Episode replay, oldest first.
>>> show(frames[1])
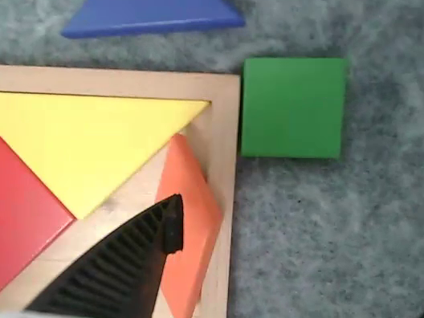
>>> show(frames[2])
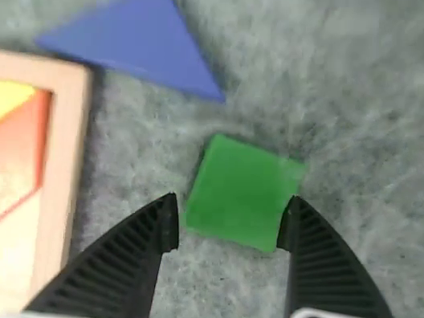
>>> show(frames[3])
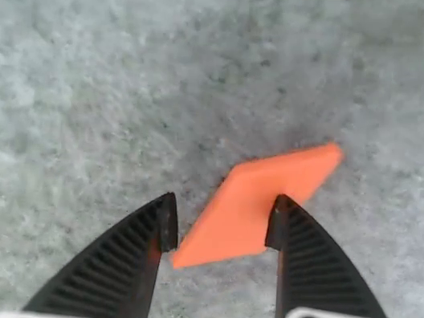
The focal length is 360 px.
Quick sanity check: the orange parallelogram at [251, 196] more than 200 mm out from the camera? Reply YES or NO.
NO

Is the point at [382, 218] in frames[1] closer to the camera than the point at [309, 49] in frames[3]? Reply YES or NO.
NO

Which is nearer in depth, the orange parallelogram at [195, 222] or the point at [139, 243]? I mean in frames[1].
point at [139, 243]

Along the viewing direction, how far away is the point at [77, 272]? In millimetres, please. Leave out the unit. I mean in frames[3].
90

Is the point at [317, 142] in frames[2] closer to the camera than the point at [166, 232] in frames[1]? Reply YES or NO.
NO

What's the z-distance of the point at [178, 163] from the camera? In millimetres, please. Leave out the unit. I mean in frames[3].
134

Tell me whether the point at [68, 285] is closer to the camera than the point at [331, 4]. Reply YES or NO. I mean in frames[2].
YES

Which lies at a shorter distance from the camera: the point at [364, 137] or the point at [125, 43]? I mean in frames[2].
point at [125, 43]

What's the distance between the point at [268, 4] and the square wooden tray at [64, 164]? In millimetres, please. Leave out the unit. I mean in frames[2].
98

